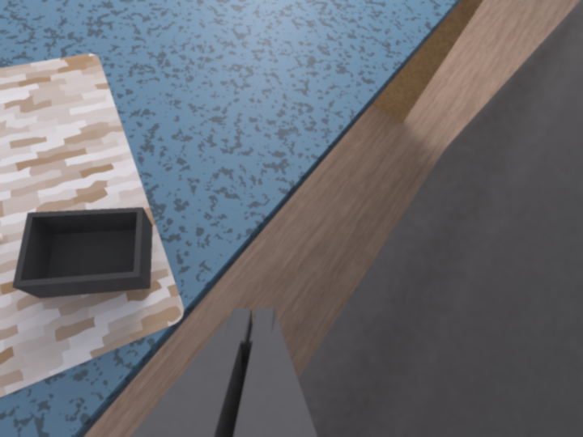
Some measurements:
farther item, pixel (x=61, y=223) vs pixel (x=538, y=57) - Pixel (x=538, y=57)
range to the tray @ (x=84, y=252) - 14.3 inches
estimated depth of pixel (x=1, y=430) - 11.6 inches
pixel (x=175, y=237) / the tray @ (x=84, y=252) distance - 3.7 inches
Distance (pixel (x=61, y=223), pixel (x=147, y=5)) - 15.7 inches
